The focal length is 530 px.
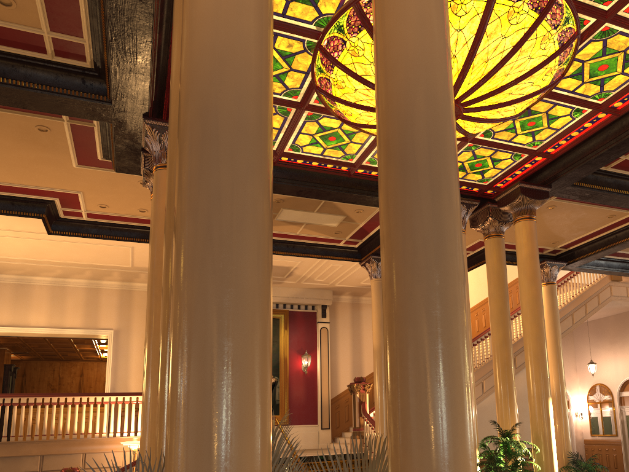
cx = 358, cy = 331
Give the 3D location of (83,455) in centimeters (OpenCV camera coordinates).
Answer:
(-531, 242, 1043)

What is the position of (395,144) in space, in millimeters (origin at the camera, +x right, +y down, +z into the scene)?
(153, -778, 2222)

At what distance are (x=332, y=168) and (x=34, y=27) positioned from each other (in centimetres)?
428

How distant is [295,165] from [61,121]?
322 centimetres

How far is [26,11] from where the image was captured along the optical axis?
5.19m

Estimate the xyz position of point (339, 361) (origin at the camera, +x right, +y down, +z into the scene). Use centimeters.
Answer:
(-53, 96, 1690)

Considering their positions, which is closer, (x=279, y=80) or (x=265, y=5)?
(x=265, y=5)

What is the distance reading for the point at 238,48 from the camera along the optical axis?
193cm

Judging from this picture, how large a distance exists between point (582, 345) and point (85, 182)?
1777 cm

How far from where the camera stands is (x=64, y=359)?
59.8ft

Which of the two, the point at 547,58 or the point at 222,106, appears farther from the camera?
the point at 547,58

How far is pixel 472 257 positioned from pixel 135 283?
9.20 meters

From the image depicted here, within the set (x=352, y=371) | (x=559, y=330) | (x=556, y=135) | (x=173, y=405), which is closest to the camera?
(x=173, y=405)

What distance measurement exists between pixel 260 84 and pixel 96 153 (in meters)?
7.05

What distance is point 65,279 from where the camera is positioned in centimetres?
1426

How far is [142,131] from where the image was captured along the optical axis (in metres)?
6.69

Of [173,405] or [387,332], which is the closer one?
[173,405]

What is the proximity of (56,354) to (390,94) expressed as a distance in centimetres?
1806

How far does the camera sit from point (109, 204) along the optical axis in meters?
9.56

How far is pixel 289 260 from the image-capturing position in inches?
530

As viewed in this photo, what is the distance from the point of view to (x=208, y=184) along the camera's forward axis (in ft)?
5.96

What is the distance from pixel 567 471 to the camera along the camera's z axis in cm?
1218

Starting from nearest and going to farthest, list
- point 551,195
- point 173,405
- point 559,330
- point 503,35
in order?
point 173,405
point 503,35
point 551,195
point 559,330
